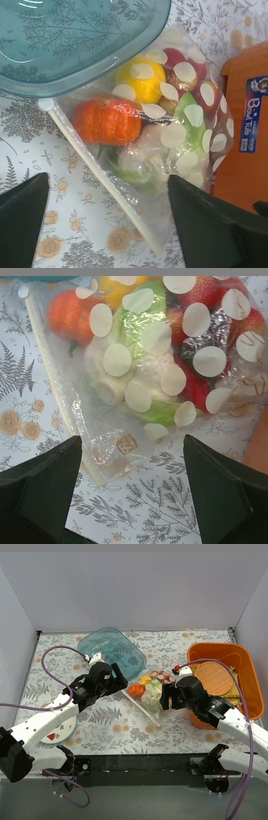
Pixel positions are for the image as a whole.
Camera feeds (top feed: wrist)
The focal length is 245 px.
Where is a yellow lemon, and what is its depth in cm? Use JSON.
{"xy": [144, 78], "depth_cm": 28.1}
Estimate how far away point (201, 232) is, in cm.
9.6
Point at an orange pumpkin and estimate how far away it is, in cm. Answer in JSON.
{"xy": [106, 121], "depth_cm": 25.9}
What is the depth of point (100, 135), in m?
0.264
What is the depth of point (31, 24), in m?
0.285
